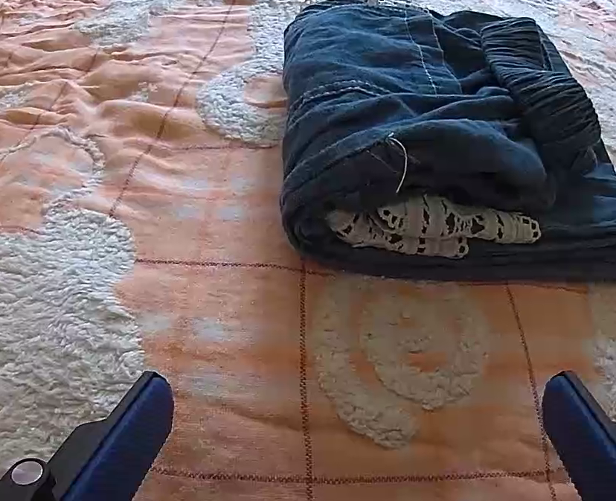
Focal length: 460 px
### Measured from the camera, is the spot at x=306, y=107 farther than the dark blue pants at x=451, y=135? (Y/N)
Y

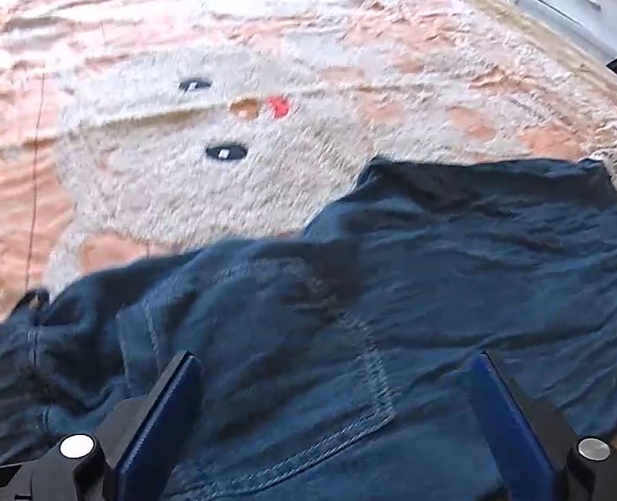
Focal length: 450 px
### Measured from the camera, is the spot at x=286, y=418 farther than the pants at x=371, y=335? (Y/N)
N

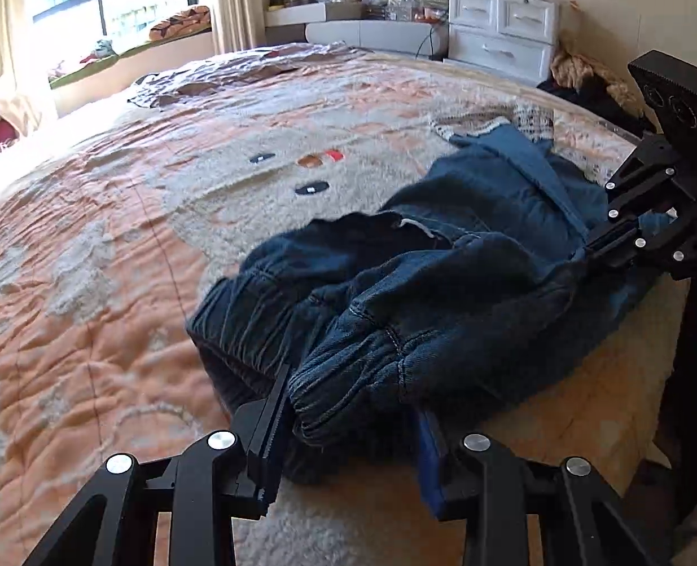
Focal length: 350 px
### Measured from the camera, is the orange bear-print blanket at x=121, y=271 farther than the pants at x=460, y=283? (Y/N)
Y

